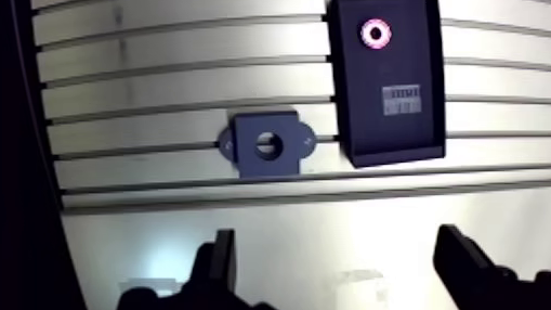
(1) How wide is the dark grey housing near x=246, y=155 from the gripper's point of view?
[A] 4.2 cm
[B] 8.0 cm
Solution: B
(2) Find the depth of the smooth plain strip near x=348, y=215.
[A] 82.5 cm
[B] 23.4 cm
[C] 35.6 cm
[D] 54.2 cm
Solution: D
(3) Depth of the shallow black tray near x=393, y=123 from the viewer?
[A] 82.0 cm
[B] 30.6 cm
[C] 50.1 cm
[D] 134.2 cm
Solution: C
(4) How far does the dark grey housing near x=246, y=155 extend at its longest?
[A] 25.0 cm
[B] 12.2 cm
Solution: B
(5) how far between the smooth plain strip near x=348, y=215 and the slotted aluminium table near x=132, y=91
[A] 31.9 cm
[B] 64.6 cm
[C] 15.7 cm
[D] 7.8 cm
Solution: A
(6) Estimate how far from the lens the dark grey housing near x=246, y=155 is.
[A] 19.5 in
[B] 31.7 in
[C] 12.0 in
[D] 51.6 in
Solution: A
